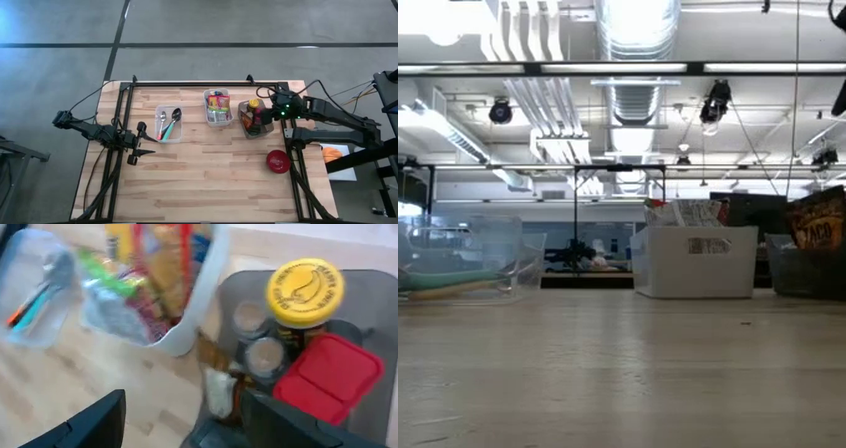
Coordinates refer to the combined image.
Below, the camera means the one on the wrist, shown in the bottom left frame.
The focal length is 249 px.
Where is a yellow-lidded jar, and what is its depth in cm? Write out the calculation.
Position in the image: (306, 292)
Endpoints: (277, 321), (336, 269)
Apparent size = √((336 − 277)² + (321 − 269)²) = 79 px
Physical size ≈ 5.1 cm
Depth = focal length × physical size / apparent size = 249 × 5.1 / 79 = 16.1 cm
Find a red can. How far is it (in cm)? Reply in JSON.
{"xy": [327, 377], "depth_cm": 17.8}
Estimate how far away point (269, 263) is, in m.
0.31
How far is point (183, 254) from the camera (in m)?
0.25
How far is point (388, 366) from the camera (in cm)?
23.0
